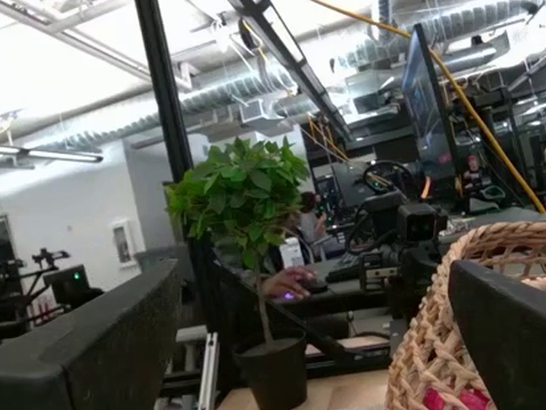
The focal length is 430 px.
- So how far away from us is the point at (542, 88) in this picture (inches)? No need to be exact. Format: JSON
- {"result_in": 211}
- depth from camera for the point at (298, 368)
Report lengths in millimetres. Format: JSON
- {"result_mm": 669}
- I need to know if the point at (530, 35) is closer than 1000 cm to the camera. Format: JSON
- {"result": true}
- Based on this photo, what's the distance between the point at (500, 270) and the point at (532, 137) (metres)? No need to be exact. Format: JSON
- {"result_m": 5.83}
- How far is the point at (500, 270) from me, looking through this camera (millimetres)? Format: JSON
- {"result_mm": 434}
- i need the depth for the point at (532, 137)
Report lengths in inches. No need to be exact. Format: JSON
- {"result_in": 210}
